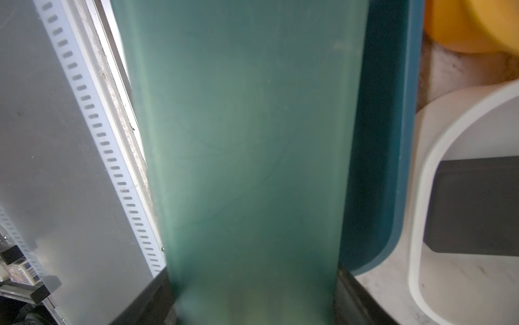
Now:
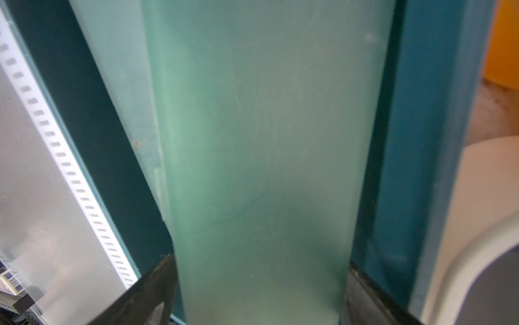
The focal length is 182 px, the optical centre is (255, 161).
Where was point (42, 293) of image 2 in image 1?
[59, 283]
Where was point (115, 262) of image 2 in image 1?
[140, 237]
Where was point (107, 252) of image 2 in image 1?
[133, 227]
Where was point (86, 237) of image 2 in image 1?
[113, 215]
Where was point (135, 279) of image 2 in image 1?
[158, 253]
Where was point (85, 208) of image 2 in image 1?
[117, 184]
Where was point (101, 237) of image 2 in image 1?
[129, 212]
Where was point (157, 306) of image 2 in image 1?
on the gripper
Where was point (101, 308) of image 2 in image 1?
[119, 291]
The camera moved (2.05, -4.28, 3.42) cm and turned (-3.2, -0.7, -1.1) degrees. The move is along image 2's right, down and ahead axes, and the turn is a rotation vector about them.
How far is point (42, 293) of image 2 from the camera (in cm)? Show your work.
Match in image 1: (59, 283)
Lens distortion: small, but non-square pixels can throw off triangulation
Depth by eye ≈ 40.9 cm
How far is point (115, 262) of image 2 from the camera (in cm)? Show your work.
Match in image 1: (140, 237)
Lens distortion: small, but non-square pixels can throw off triangulation
Depth by eye ≈ 26.4 cm
